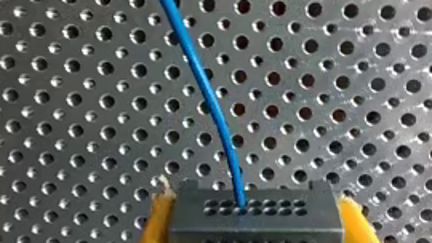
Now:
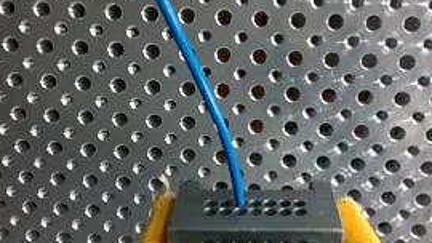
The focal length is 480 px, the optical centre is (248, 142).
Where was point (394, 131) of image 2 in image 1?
[400, 150]
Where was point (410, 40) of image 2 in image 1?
[417, 66]
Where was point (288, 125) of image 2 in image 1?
[300, 142]
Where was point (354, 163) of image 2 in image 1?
[362, 179]
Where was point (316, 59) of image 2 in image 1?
[327, 82]
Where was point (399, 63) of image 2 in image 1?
[406, 86]
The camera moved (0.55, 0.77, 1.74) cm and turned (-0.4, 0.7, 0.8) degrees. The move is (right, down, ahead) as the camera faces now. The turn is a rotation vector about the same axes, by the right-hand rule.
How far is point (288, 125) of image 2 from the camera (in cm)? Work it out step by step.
Same point in image 1: (300, 142)
Lens distortion: small
With the camera's turn undone = (300, 142) rotated by (0.4, -0.7, -0.8) degrees = (294, 138)
Shift in y = 138 - 125 = 13 px
Pixels from centre = 138 - 142 = -4 px
Depth = (focal length * move down - pixels from centre * move ahead) / shift = (480 * 0.77 - (-4) * 1.74) / 13 = (369.6 - (-6.96)) / 13 = 376.56 / 13 = 29.0 cm
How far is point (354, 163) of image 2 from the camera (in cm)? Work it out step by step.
Same point in image 1: (362, 179)
Lens distortion: small
With the camera's turn undone = (362, 179) rotated by (0.4, -0.7, -0.8) degrees = (356, 174)
Shift in y = 174 - 163 = 11 px
Pixels from centre = 174 - 142 = 32 px
Depth = (focal length * move down - pixels from centre * move ahead) / shift = (480 * 0.77 - 32 * 1.74) / 11 = (369.6 - 55.68) / 11 = 313.92 / 11 = 28.5 cm
